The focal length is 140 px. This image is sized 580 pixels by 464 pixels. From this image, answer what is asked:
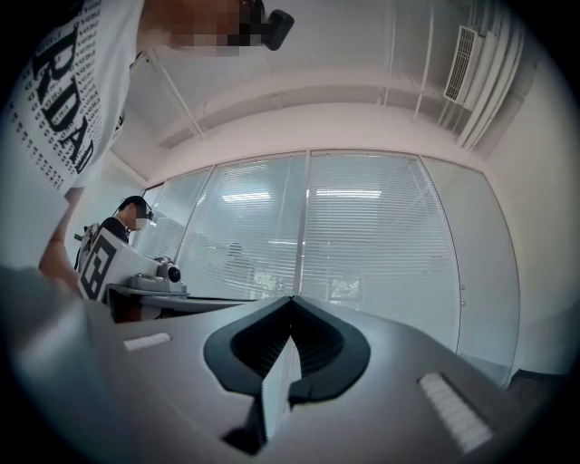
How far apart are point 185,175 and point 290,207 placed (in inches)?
60.48

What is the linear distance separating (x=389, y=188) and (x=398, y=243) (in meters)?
0.41

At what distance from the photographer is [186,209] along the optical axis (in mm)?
1183

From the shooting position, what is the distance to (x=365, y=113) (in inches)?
47.69

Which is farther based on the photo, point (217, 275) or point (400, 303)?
point (217, 275)

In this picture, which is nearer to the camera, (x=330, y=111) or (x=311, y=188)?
(x=311, y=188)

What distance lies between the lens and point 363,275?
698 millimetres

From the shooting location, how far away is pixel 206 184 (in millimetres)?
1246

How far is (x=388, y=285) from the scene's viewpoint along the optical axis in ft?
2.14

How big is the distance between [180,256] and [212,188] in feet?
2.28

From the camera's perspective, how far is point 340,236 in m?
0.81

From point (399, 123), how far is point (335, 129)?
79.2cm

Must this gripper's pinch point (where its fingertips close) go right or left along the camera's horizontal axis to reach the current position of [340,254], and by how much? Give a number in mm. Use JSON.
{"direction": "right", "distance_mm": 292}

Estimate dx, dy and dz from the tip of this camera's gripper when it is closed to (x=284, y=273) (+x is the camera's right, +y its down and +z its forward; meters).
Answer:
(-0.036, 0.207, 0.677)

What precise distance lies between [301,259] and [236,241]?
0.48 metres

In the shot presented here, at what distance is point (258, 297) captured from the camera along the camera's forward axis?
75.7cm

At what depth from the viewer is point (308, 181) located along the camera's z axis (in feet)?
3.26

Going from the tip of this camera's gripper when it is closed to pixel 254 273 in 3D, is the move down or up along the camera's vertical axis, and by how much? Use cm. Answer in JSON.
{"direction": "down", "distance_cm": 22.3}

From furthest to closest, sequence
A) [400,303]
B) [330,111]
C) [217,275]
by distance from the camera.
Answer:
1. [330,111]
2. [217,275]
3. [400,303]

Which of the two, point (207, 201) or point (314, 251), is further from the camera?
point (207, 201)

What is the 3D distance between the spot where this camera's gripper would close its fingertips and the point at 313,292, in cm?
69.1

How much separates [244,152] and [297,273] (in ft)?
4.25

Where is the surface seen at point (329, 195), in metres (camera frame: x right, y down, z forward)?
(0.265, -0.237, 0.922)

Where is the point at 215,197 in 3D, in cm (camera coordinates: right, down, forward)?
(-69.8, -29.4, 114.4)

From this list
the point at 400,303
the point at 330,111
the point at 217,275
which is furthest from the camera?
the point at 330,111

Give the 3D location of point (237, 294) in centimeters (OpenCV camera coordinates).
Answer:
(-34.0, 41.3, 78.9)

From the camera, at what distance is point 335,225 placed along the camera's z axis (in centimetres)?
83.5
